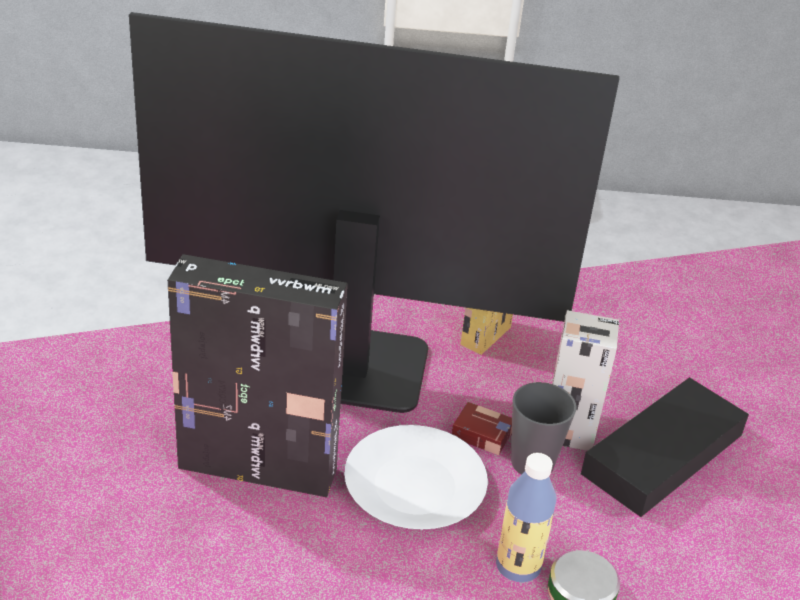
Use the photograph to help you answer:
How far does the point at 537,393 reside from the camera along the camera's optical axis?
1.600 metres

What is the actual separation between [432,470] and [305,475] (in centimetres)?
18.0

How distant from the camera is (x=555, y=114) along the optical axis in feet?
4.796

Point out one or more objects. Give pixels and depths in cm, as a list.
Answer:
- box (585, 371): 157.2 cm
- can (583, 577): 142.8 cm

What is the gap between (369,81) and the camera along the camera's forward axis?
1471 mm

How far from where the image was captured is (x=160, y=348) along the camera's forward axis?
1.763 meters

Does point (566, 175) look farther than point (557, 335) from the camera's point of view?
No

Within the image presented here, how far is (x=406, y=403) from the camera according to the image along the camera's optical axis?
169.1cm

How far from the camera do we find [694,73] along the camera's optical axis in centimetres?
377.7

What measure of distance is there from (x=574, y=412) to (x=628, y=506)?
0.489ft

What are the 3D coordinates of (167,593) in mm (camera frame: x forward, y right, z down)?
(1406, -278, 351)

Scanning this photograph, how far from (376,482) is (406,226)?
34.7 centimetres

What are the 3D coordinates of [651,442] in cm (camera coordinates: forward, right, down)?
(161.4, 34.6, 19.6)

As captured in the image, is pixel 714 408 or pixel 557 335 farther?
pixel 557 335

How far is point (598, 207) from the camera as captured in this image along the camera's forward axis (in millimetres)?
3958

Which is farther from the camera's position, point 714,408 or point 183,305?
point 714,408

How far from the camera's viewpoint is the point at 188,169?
5.207 ft

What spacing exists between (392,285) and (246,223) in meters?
0.221
